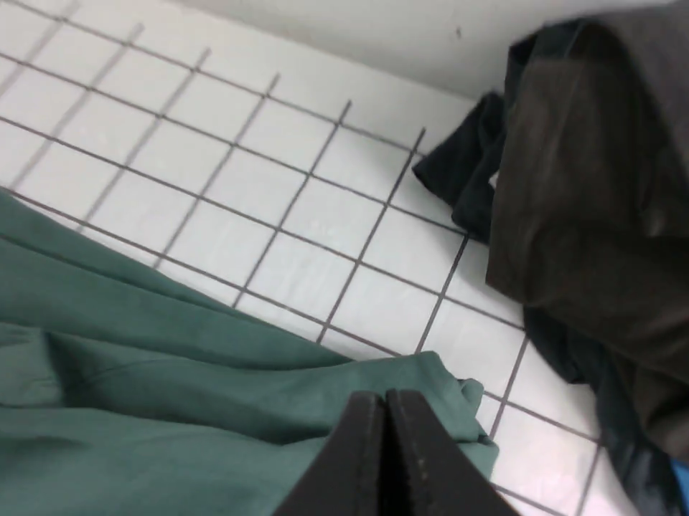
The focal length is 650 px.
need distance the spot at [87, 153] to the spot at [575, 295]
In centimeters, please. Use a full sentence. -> As the crow flies, the spot at [87, 153] to the spot at [575, 295] is 27.4 cm.
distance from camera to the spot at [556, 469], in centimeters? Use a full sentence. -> Along the camera's viewing axis, the spot at [556, 469] is 29.7 cm out.
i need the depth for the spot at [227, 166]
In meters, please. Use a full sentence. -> In camera coordinates, the spot at [227, 166] has a depth of 0.369 m.
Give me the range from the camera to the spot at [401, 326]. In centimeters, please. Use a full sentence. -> Seen from the camera, the spot at [401, 326] lies at a depth of 32.3 cm.
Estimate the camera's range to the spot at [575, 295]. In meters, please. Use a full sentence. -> The spot at [575, 295] has a depth from the camera of 0.290 m.
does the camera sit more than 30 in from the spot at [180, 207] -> No.
